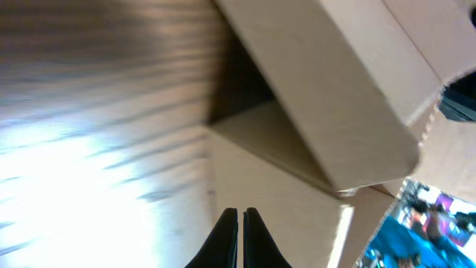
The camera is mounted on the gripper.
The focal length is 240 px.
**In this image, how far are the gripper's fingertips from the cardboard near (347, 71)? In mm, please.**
About 78 millimetres.

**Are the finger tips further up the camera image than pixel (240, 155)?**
No.

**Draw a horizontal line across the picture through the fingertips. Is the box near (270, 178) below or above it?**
The box near (270, 178) appears above the fingertips in the picture.

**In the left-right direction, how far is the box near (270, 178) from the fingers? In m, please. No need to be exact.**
Should be 0.02 metres right.

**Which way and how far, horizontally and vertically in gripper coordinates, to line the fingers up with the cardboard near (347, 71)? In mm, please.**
It's 48 millimetres right and 50 millimetres up in the gripper's frame.

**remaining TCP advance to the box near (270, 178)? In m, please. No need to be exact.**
The box near (270, 178): 0.05 metres.

